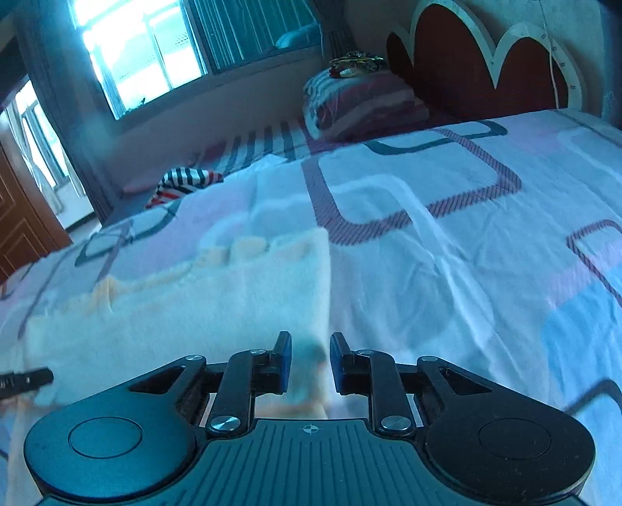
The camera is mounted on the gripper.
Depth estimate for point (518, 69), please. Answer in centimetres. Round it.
57
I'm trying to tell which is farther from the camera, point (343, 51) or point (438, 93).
point (343, 51)
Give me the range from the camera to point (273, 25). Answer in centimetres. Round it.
158
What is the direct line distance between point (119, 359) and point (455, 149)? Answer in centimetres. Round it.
47
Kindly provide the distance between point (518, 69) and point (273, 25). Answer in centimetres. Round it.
179
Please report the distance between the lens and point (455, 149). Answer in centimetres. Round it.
35
